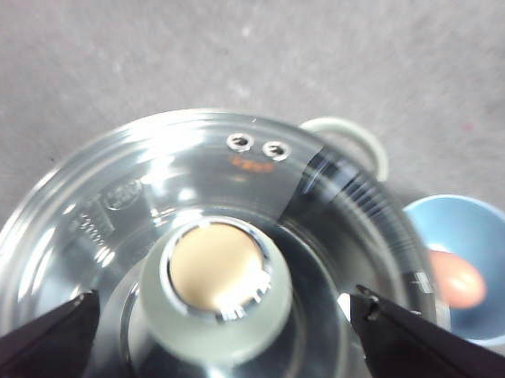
Operator: If this photo were printed on clear film and viewed from the front, would the knob be on the right or left of the egg at pixel <458, 279>?
Robot: Left
Operator: To drop the bowl at pixel <482, 226> out of the shot soonest, which way should the camera pan, left or right?
Robot: Left
Operator: Someone ordered these by distance from the lens, farthest first: the egg at pixel <458, 279>, then the knob. Is that correct or wrong?
Robot: Correct
Operator: Which direction, left or right as seen in the image, should the knob be nudged to get it farther from the egg at pixel <458, 279>?
Robot: Left
Operator: Would cropping away the left half of the photo leave the part of the bowl at pixel <482, 226> in it?
Robot: Yes
